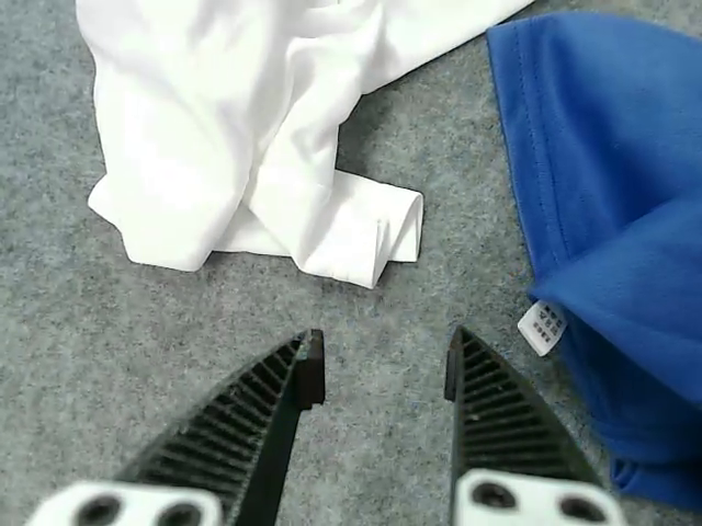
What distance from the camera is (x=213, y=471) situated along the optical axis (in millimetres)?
82

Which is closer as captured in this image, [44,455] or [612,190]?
[612,190]

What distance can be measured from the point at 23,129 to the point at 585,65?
249 mm

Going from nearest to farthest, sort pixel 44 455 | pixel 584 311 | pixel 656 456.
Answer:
pixel 584 311
pixel 656 456
pixel 44 455

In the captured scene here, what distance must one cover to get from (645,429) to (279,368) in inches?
5.77

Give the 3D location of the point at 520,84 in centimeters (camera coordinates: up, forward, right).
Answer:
(7.0, 20.1, 7.3)

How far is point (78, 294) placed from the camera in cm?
23.0

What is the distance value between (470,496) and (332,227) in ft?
0.442

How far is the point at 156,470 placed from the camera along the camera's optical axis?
0.083m

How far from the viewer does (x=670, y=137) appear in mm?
176

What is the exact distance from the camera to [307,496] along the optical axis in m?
0.208

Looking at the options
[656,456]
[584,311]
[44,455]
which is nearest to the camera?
[584,311]

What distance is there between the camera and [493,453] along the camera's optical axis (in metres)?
0.086

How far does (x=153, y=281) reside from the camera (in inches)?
8.84

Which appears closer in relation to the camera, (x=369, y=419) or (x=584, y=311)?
(x=584, y=311)

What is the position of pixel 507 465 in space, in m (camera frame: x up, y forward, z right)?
(-0.034, 0.083, 0.028)

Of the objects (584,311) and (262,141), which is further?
(262,141)

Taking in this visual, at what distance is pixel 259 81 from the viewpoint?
0.175 meters

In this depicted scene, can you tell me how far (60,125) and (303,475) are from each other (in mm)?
194

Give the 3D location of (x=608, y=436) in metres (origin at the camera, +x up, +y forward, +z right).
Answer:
(-0.067, 0.187, 0.101)

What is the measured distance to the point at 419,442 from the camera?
0.202 metres

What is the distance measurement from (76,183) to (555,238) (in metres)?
0.212

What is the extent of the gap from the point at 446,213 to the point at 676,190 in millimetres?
79
